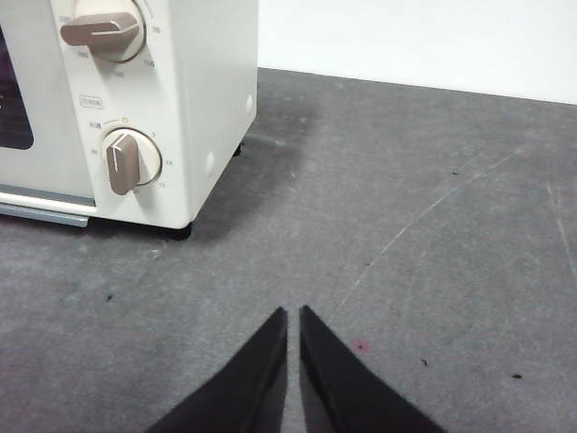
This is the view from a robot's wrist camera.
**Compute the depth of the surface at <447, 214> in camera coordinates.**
About 0.379 m.

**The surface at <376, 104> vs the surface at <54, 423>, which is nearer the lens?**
The surface at <54, 423>.

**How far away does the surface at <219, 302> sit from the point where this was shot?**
About 0.274 m.

